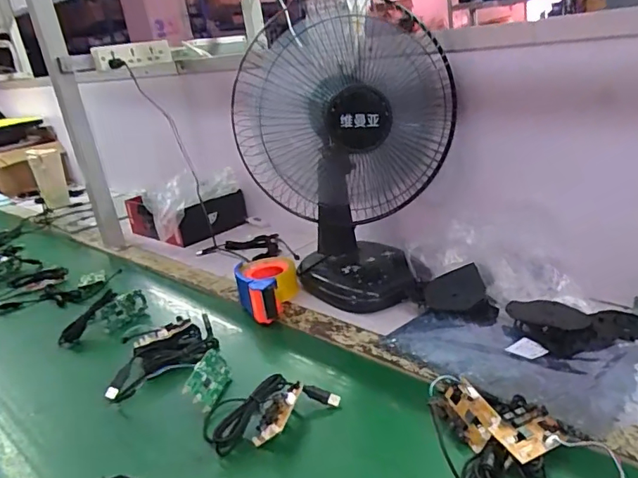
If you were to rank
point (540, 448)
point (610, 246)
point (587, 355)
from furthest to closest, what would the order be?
point (610, 246)
point (587, 355)
point (540, 448)

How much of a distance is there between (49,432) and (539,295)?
706mm

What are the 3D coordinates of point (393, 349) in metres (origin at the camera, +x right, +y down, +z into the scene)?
(0.102, 0.149, 0.681)

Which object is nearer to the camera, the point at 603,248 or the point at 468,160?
the point at 603,248

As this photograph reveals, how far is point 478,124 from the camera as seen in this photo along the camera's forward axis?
78.5 centimetres

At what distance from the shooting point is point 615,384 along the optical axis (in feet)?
1.75

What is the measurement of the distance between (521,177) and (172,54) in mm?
968

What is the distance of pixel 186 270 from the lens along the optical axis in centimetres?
107.6

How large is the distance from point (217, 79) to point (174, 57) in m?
0.16

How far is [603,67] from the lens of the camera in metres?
0.62

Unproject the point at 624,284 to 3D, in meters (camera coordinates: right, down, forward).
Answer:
(0.444, 0.066, 0.700)

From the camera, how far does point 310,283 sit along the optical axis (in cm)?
89.4

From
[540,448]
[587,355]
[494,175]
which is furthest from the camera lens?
[494,175]

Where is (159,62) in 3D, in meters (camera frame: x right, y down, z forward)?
(-0.410, -0.458, 1.330)

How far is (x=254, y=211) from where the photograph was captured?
4.286ft

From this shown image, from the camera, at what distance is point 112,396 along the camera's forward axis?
704 mm

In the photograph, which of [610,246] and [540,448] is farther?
[610,246]

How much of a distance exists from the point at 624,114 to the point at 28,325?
3.521 ft

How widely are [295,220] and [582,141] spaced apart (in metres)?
0.74

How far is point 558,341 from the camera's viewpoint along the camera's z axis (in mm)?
638

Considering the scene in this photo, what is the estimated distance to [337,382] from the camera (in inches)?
25.98

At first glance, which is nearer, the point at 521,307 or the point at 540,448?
the point at 540,448

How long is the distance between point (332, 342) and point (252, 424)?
7.51 inches
